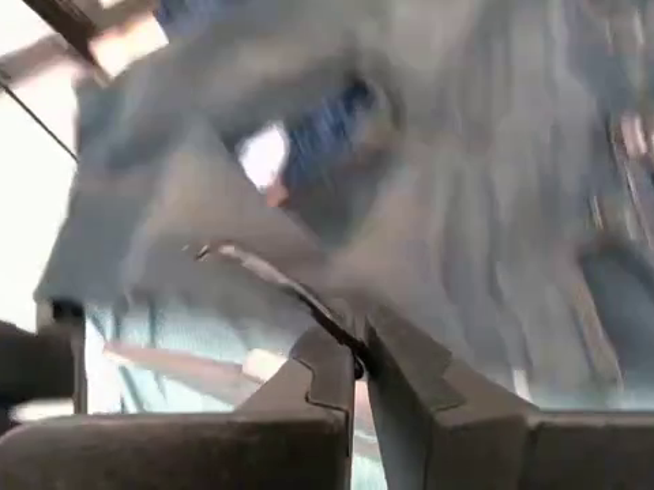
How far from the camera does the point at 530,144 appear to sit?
379 mm

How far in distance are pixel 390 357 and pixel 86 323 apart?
51.3 cm

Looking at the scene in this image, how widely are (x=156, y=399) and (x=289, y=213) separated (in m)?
0.232

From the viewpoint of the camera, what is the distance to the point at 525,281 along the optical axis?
0.361 metres

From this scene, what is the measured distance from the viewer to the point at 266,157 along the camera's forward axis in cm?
48.1

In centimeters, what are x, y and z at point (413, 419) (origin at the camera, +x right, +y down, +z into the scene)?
(1.3, 2.6, 6.6)

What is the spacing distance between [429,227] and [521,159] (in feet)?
0.315

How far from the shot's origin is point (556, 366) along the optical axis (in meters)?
0.338

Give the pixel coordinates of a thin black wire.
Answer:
(282, 281)

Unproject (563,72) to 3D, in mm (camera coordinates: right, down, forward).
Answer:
(210, -153, 393)

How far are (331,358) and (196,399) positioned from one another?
39.8 cm

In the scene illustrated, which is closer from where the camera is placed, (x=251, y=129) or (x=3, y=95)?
(x=251, y=129)

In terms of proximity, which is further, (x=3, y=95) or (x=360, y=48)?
(x=3, y=95)

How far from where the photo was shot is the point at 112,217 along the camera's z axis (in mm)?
537

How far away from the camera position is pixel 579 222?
0.356 m

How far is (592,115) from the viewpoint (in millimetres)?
375

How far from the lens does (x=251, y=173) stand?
48.3 centimetres

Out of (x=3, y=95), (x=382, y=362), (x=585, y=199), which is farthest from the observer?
(x=3, y=95)
